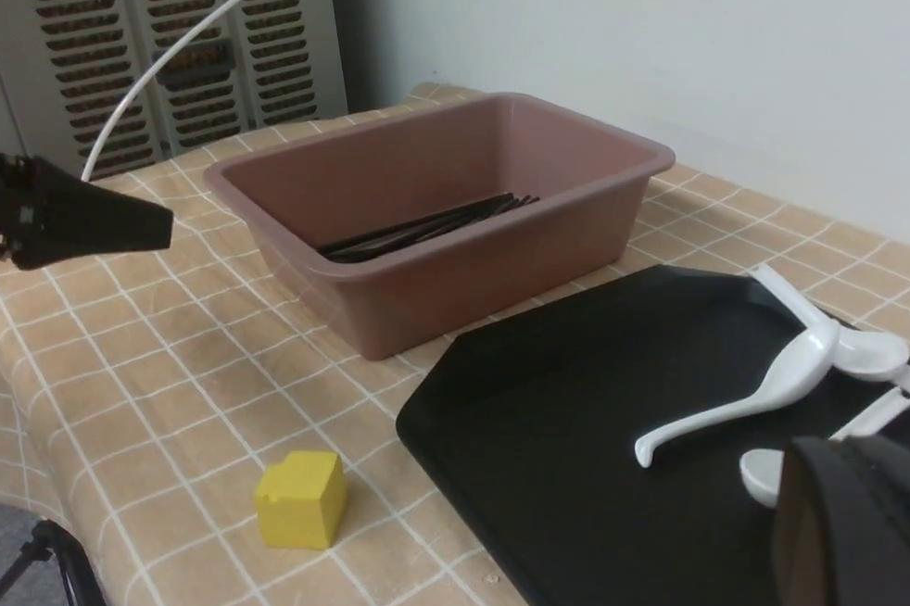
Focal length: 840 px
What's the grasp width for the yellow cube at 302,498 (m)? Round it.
About 0.05 meters
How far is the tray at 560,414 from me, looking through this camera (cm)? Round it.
About 52 centimeters
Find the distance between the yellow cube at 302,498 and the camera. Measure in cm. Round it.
About 43 centimeters
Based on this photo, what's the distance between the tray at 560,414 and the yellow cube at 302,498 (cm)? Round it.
About 17 centimeters
